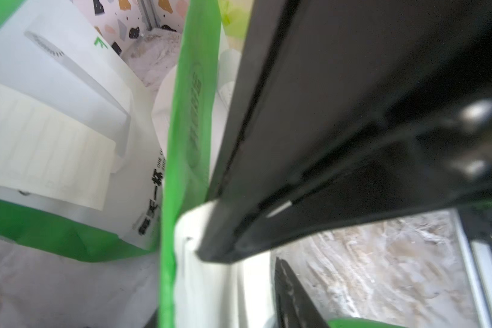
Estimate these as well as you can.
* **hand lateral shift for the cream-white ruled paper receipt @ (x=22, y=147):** 15.0cm left.
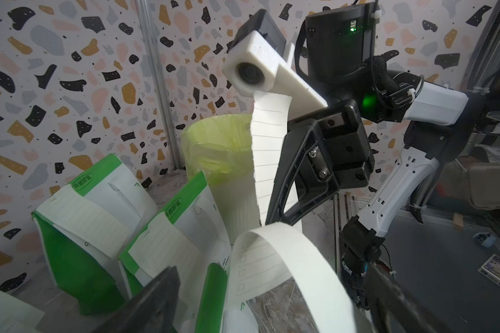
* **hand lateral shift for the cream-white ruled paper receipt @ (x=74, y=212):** 34.3cm left.
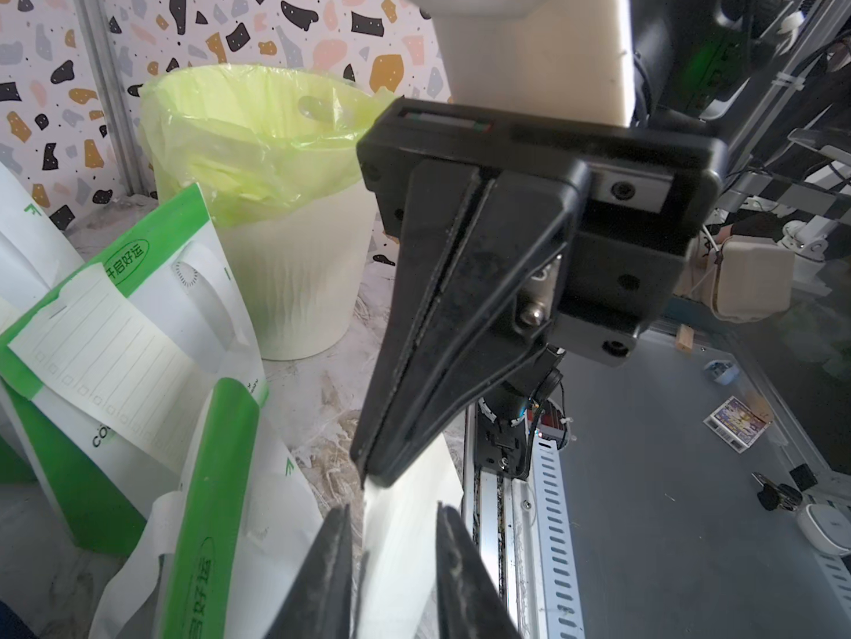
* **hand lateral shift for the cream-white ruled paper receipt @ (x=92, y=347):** 18.7cm left.
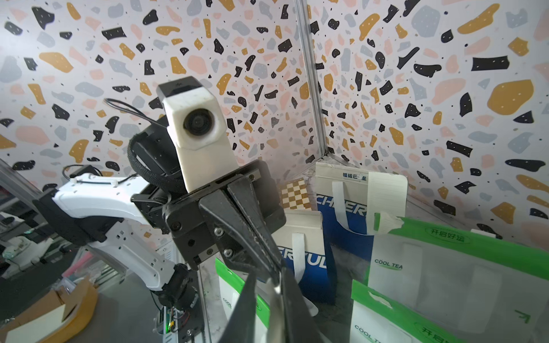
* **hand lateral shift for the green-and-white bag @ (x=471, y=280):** 28.6cm right.
